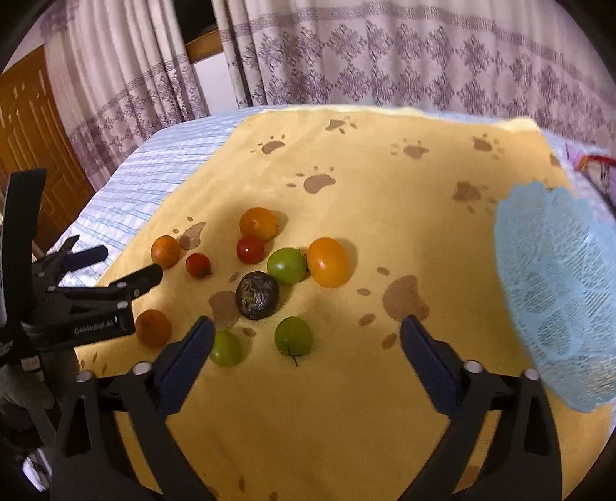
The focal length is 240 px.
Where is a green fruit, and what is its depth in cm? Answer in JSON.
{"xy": [293, 335], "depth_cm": 15.9}
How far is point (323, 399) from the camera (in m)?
0.140
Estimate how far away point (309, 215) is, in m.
0.257
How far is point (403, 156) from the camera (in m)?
0.299
